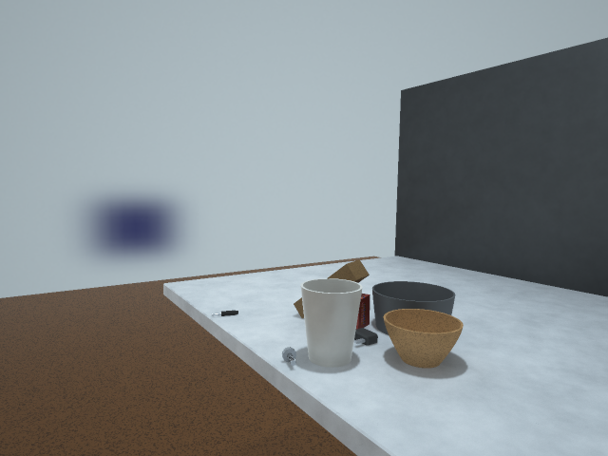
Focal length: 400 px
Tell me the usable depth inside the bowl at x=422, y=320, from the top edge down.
2.1 in
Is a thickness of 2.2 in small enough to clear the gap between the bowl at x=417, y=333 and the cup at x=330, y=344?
no
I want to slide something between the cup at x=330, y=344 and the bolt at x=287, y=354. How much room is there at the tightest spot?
0.7 in
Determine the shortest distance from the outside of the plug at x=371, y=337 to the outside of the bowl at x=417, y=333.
1.4 in
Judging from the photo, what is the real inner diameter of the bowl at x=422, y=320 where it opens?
3.9 in
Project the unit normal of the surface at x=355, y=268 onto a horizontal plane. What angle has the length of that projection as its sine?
51 degrees
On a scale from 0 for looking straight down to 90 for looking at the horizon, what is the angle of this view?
84 degrees
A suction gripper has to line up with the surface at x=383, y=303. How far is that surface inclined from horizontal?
83 degrees
